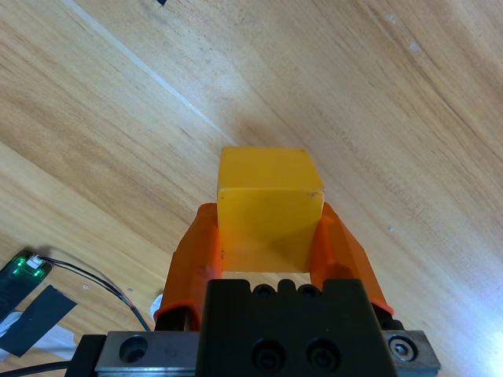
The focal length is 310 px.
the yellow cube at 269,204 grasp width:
0.040 meters.
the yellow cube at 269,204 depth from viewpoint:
0.118 meters.
